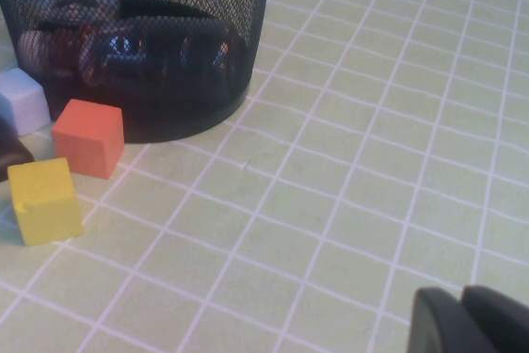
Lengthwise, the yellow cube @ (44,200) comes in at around 4.9 cm.
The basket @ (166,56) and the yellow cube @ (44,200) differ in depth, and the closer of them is the yellow cube.
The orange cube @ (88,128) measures 5.2 cm across.
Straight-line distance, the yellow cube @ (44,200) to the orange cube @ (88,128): 7.1 cm.
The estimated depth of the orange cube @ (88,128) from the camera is 38.5 cm.
